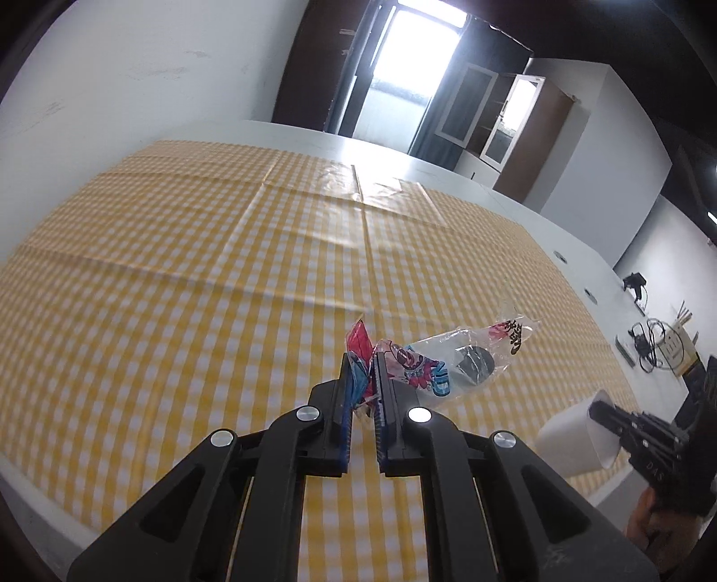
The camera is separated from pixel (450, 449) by 6.1 centimeters.
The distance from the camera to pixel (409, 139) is 308.6 centimeters.
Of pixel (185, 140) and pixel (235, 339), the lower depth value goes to pixel (235, 339).
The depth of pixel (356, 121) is 280.7 centimeters.
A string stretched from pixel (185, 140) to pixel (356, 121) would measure 282.2 centimeters.
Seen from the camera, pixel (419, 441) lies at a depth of 7.0 centimeters.
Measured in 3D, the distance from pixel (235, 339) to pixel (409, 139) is 360.5 centimeters.
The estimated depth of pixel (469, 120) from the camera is 250.8 centimeters.
